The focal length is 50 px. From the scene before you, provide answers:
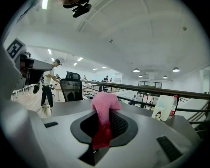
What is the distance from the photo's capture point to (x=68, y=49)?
169.3cm

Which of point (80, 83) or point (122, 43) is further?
point (122, 43)

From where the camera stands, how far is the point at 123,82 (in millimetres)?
6042

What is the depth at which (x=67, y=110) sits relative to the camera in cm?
34.6

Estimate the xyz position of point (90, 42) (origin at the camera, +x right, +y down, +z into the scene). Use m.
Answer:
(-0.761, -2.259, 2.251)

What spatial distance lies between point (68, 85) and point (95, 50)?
2.619 meters

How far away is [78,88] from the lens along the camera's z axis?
1.032 metres

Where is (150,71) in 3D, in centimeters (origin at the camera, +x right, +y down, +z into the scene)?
(536.5, -149.9, 479.8)

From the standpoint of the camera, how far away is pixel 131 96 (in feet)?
25.623

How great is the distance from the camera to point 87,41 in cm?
209.7

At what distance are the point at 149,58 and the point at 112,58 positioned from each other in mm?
3346

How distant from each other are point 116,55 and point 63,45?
11.861 feet

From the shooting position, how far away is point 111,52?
3.334 m

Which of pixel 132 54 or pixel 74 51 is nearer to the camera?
pixel 74 51

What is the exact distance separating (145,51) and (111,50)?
2.521 m

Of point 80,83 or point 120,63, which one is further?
point 120,63

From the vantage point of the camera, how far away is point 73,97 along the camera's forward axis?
88.2cm
